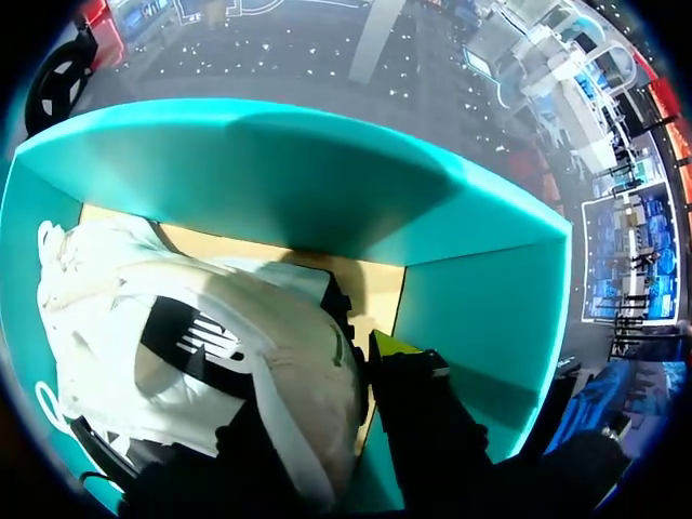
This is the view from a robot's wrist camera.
### Which sits in front relative to the camera, point column 532, row 154 or point column 275, row 168? Reply in plain English.
Of point column 532, row 154 and point column 275, row 168, the lower depth value goes to point column 275, row 168.

### Is it point column 469, row 119 or point column 487, row 247 that's closer to the camera? Reply in plain English.
In the comparison between point column 469, row 119 and point column 487, row 247, the closer to the camera is point column 487, row 247.

### How much distance separates the camera from point column 527, row 300 (millimetres)? Reply in plain English.
Measured from the camera, point column 527, row 300 is 65 mm away.

### Could you check if point column 376, row 251 is closer to the camera than 310 mm?
yes

### For this image, determine the depth of point column 247, row 173. Report lengths in millimetres. Reply in plain English.
In camera coordinates, point column 247, row 173 has a depth of 56 mm.

